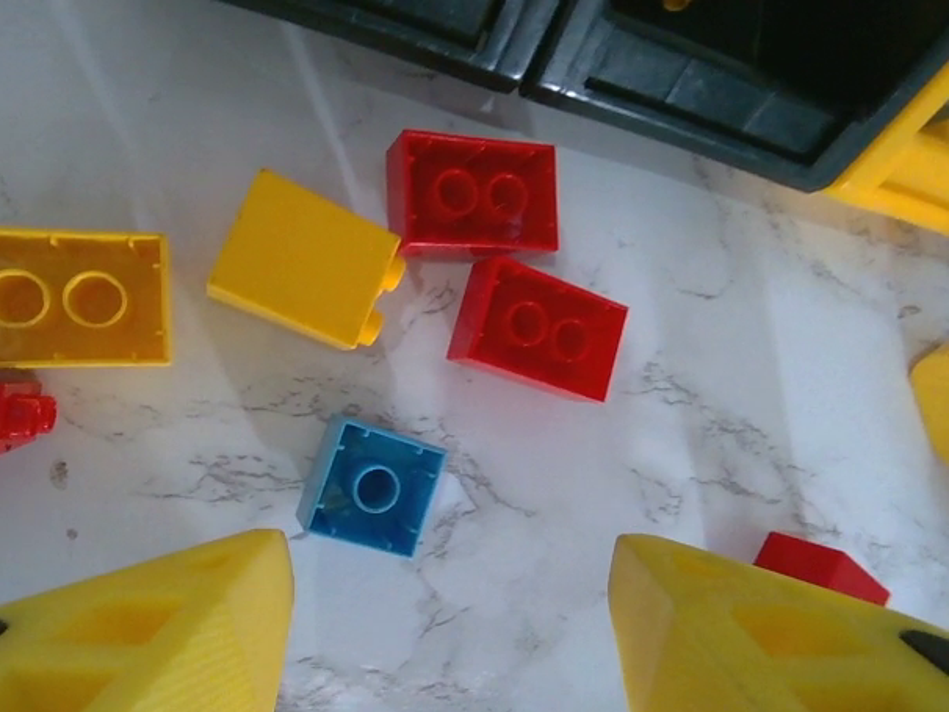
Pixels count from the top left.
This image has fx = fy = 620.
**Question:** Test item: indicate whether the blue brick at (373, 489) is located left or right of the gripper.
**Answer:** left

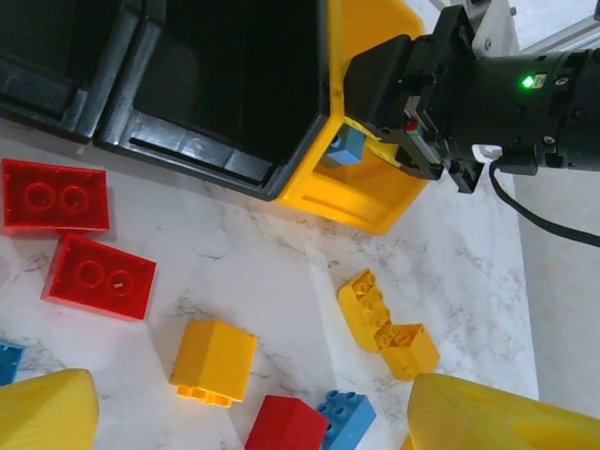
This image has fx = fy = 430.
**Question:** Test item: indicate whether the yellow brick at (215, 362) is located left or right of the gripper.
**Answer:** left

